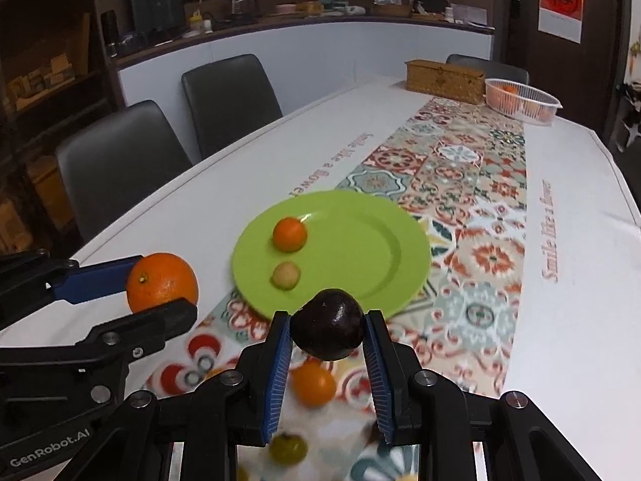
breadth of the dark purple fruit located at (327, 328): 3 cm
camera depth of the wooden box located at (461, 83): 81 cm
